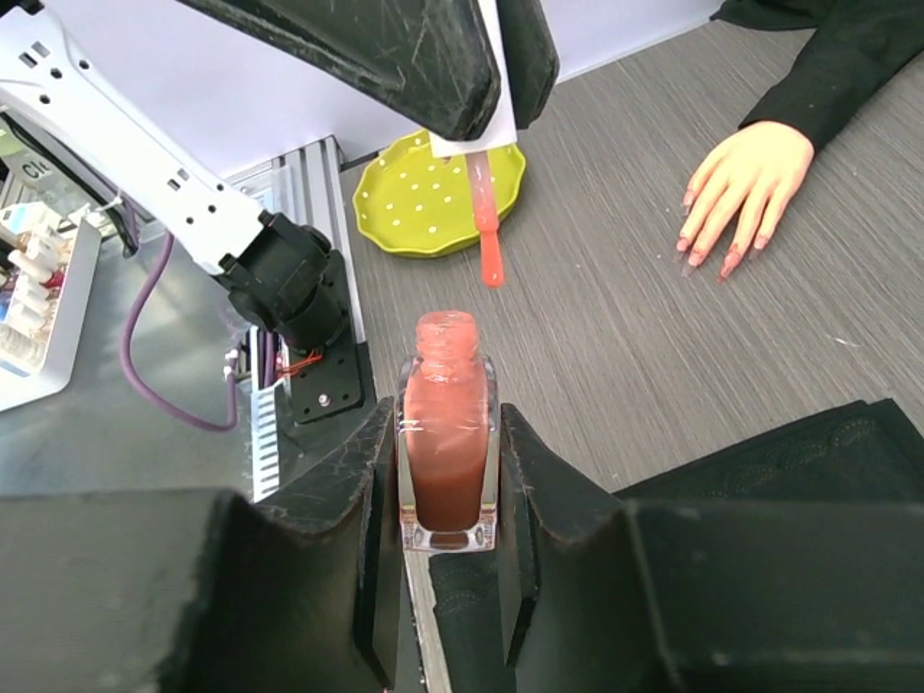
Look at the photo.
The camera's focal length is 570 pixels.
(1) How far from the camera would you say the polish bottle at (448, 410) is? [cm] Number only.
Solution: 11
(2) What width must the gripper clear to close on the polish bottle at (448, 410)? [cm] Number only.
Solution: 2
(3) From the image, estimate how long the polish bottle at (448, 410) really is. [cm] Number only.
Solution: 5
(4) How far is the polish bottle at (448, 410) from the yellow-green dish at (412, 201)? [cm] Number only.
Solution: 55
